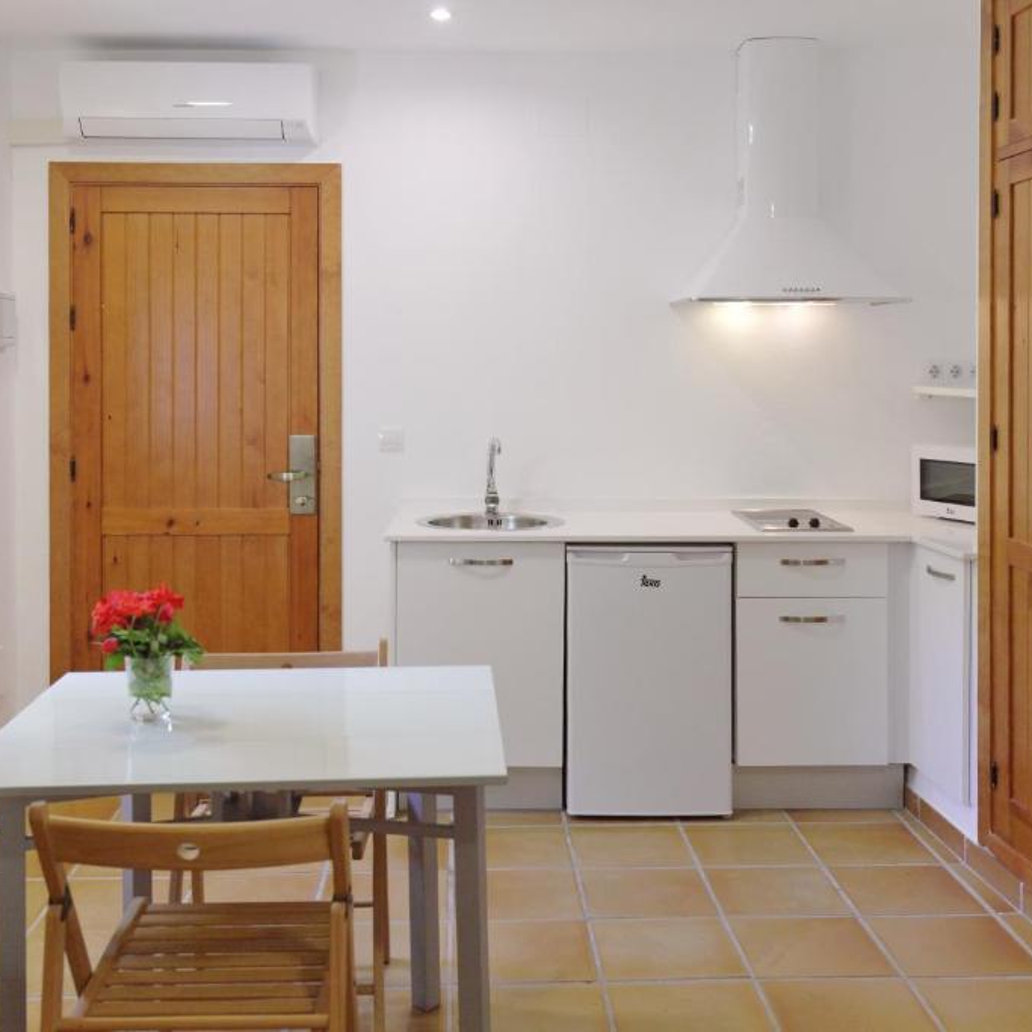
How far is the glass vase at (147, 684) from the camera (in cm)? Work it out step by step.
Edges: (150, 657), (150, 722)
Real size ~ 12.0 cm
Size in the image = 722 - 657 = 65 px
Focal length ~ 1460 px
Depth = focal length * real size / size in the image = 1460 * 12.0 / 65 = 269.5 cm
